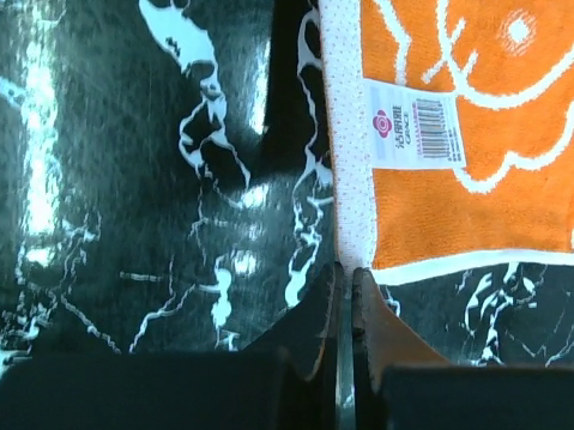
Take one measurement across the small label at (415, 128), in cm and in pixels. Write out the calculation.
Physical size ≈ 3.2 cm
Opposite edges: (414, 89), (417, 168)
Size in the image = √((417 − 414)² + (168 − 89)²) = 79 px
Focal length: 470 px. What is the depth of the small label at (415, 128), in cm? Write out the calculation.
Distance = focal length × physical size / size in the image = 470 × 3.2 / 79 = 19.0 cm
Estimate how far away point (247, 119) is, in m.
0.178
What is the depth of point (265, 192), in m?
0.193
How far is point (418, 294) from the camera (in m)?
0.243
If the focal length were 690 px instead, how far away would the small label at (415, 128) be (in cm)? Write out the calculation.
Distance = focal length × physical size / size in the image = 690 × 3.2 / 79 = 27.9 cm
